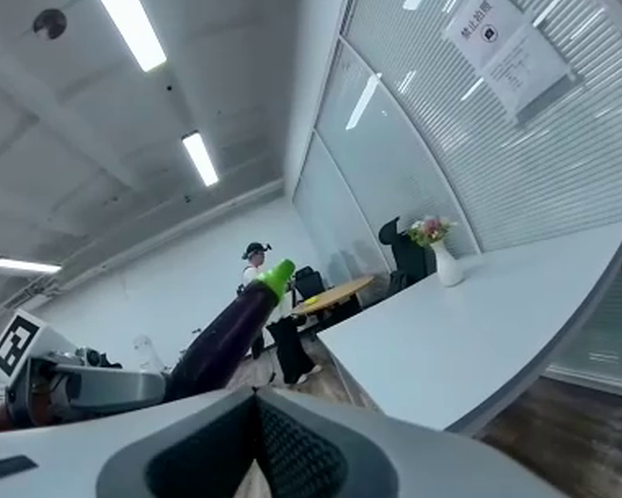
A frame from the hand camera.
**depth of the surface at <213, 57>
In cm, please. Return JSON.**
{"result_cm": 242.2}

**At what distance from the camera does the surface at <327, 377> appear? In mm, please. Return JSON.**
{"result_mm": 2547}

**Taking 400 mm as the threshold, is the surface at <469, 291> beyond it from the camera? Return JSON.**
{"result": true}

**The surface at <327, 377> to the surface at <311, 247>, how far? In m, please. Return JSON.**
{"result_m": 2.859}

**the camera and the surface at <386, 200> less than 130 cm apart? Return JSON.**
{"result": false}

